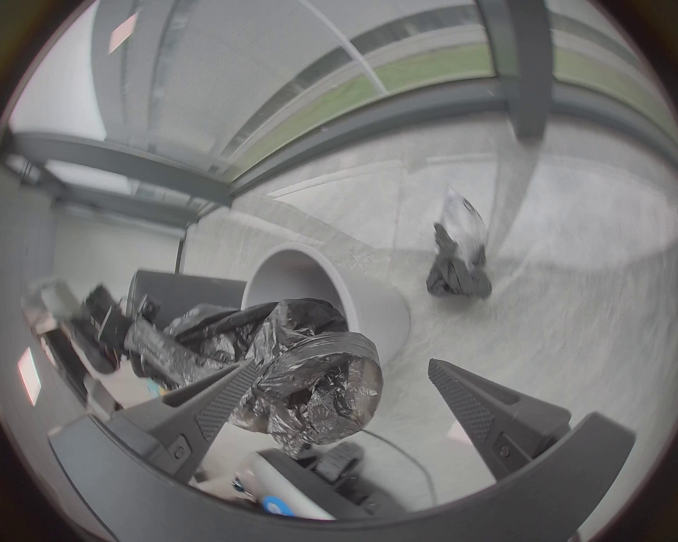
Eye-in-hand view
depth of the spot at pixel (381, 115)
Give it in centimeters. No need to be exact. roughly 37 centimeters
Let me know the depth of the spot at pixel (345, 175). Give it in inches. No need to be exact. roughly 19 inches
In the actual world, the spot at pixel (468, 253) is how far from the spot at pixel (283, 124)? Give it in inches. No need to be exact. roughly 27 inches
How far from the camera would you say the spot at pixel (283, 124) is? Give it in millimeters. roughly 515 millimeters
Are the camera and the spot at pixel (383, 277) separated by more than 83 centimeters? no
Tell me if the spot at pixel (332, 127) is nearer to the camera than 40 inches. yes
